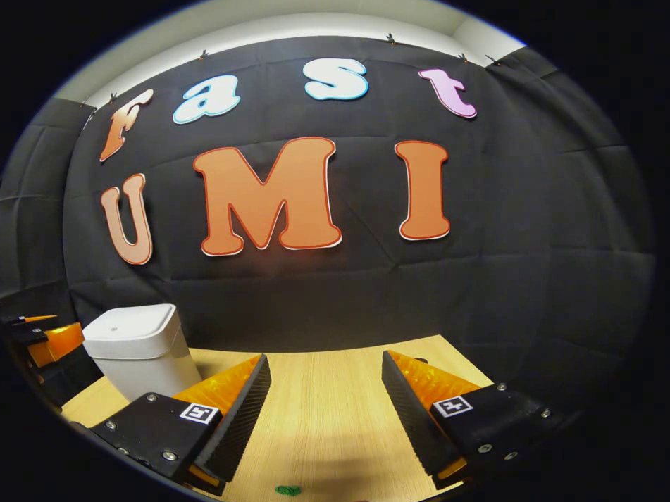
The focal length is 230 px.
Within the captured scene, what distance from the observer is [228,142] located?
1.899ft

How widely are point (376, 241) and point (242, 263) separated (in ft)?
1.351

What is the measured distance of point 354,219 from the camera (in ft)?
2.174

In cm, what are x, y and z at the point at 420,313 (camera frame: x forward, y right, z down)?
(76.3, 31.5, 25.4)

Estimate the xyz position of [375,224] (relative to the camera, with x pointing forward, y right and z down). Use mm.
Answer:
(676, 121, -91)

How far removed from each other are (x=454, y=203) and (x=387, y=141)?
0.321 m

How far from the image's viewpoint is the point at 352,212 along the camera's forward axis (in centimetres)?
65.8

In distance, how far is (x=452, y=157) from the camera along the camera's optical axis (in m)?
0.664

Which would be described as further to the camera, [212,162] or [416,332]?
[416,332]

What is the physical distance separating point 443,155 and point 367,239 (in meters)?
0.429

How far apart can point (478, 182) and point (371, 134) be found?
440 mm

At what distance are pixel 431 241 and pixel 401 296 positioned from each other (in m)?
0.232

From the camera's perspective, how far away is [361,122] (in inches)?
23.92

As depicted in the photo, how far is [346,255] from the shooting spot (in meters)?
0.682

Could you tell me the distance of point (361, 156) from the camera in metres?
0.629

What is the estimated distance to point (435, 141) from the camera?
0.646 metres

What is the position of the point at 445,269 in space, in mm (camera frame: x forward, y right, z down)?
(741, 392, 70)

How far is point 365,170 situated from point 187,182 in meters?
0.552

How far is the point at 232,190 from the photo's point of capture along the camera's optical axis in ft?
1.950
